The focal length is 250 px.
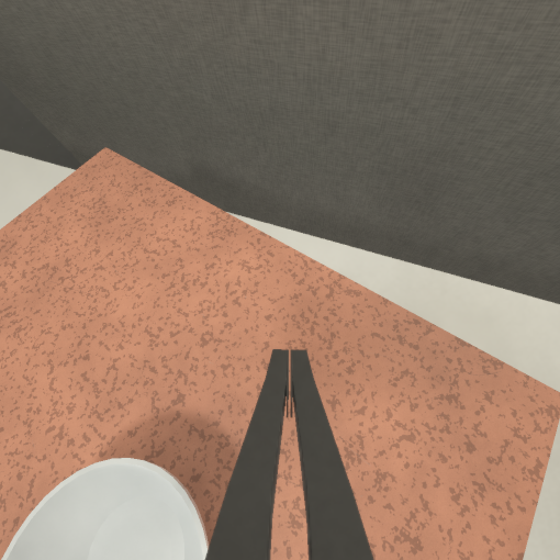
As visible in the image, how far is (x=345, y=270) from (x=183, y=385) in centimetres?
17.5

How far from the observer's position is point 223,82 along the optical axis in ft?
1.325

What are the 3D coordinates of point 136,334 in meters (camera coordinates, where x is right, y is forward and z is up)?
(-0.131, 0.231, -0.051)

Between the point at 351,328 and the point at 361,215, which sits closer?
the point at 351,328

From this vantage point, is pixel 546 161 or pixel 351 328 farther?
pixel 546 161

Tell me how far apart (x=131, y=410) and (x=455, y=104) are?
0.478 m

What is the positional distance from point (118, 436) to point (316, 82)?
18.09 inches

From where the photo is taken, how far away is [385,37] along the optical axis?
0.930 feet

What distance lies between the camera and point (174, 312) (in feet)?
0.775

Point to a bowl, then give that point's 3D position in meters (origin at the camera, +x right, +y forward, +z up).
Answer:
(109, 535), at (-0.115, 0.166, -0.173)

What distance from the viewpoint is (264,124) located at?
0.439 m

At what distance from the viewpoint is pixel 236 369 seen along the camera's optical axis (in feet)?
0.682

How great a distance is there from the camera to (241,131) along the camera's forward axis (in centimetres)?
47.0

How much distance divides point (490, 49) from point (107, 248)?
454mm

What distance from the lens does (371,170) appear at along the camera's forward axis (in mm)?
433

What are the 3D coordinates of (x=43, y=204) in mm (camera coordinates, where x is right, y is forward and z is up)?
(-291, 317, 91)

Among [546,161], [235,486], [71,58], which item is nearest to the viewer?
[235,486]

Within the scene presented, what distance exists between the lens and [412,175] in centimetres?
41.0
